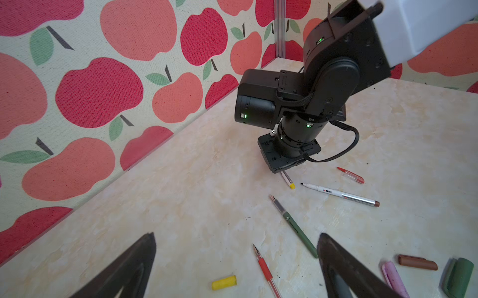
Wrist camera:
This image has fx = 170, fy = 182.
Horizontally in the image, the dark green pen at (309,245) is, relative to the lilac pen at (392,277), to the left.
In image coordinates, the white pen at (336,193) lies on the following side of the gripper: right.
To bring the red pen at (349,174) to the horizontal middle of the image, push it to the left.
